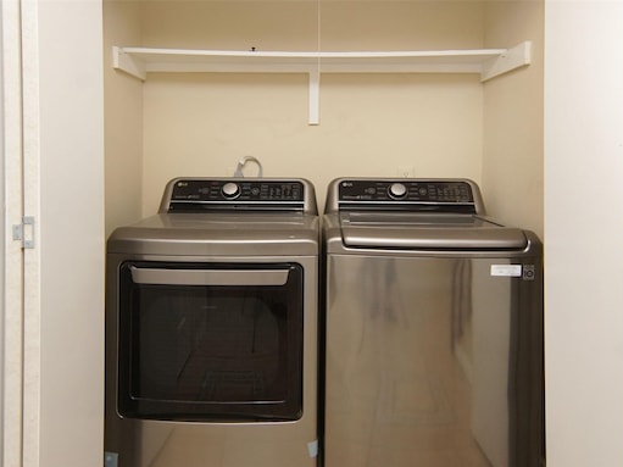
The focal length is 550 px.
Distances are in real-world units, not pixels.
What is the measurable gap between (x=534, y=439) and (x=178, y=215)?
1.37 meters

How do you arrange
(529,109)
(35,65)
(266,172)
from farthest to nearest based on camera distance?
(266,172), (529,109), (35,65)

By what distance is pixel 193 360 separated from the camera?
161 centimetres

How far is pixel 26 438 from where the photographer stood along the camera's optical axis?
1.11 metres

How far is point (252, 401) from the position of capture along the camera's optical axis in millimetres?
1613

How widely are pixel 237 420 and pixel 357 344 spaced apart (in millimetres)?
421

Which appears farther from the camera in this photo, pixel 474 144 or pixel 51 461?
pixel 474 144

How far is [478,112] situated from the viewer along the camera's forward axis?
2348 mm

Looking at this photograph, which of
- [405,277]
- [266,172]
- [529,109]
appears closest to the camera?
[405,277]

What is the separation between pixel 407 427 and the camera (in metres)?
1.60

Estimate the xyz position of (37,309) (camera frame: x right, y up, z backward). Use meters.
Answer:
(-0.56, -0.15, -1.11)

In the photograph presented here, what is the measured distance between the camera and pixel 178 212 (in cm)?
205

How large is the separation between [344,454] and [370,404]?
0.54ft

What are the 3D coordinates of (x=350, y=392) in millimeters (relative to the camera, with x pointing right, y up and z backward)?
(113, -461, -1597)

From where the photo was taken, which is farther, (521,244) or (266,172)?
(266,172)

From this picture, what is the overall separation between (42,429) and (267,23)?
1.82 metres

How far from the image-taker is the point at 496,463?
5.27 feet

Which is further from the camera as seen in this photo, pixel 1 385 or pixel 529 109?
pixel 529 109

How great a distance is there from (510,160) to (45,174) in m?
1.59

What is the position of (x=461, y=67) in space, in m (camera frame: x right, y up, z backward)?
(0.62, 0.69, -2.28)

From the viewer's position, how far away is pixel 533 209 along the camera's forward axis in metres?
1.83

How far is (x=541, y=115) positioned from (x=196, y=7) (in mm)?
1469

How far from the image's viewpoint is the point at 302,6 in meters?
2.34
